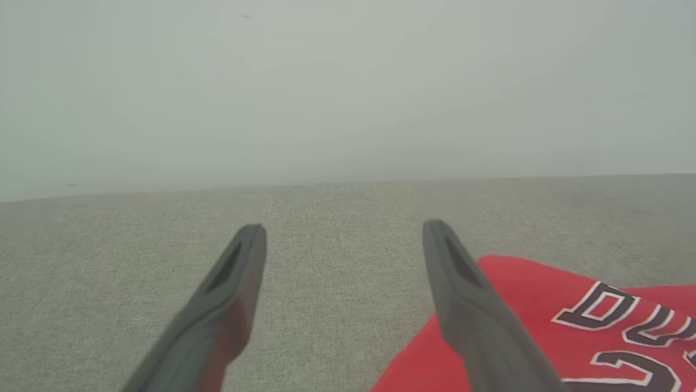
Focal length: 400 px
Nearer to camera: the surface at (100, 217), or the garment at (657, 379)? the garment at (657, 379)
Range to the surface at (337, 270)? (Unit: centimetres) 31.4 cm
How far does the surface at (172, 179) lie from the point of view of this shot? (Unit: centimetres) 59.0 cm
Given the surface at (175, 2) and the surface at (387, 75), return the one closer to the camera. the surface at (175, 2)
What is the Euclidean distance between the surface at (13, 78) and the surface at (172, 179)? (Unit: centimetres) 22.2 cm
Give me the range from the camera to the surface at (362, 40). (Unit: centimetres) 53.6 cm
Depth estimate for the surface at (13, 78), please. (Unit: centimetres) 49.6 cm
